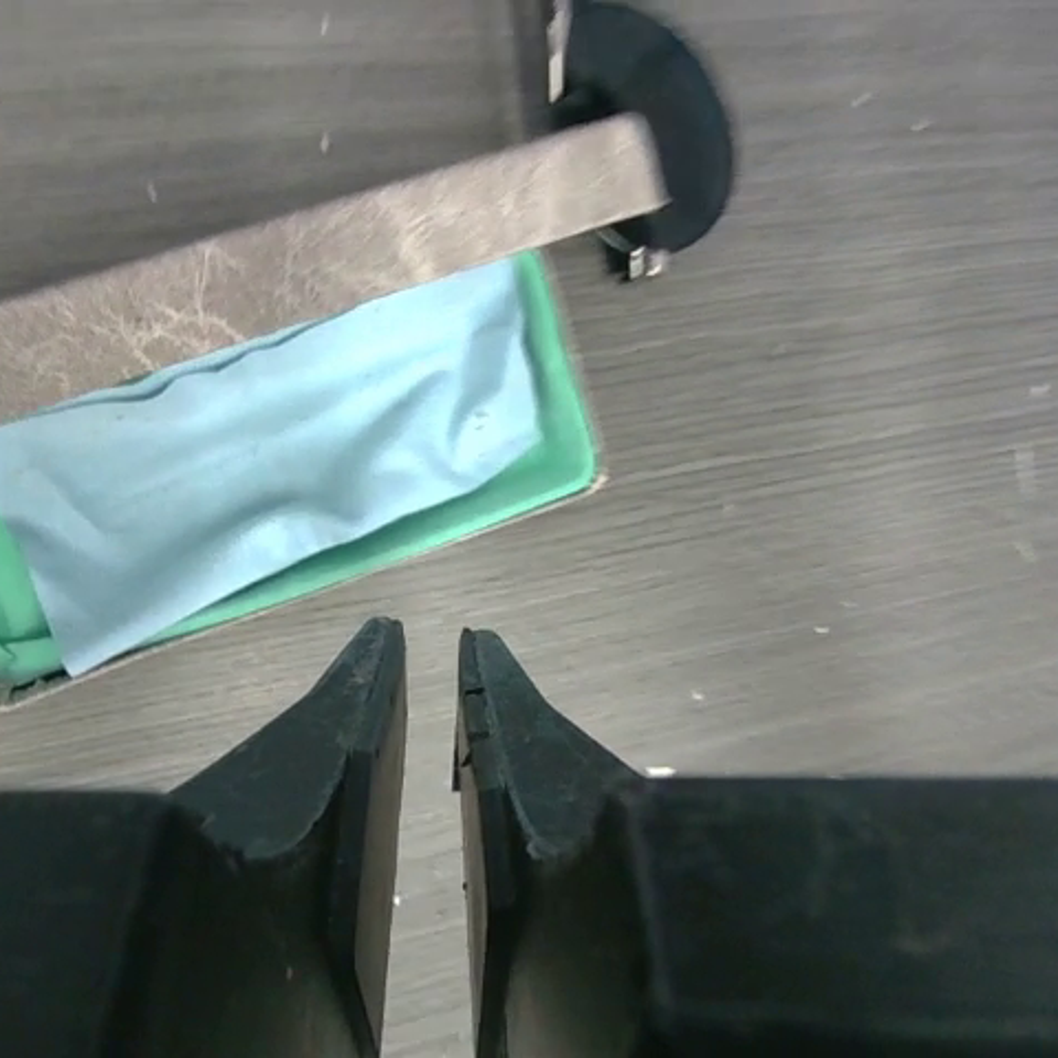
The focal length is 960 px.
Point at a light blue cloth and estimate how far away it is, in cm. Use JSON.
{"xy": [179, 483], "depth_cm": 22.5}
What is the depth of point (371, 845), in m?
0.09
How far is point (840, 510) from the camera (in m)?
0.28
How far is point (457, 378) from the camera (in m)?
0.24
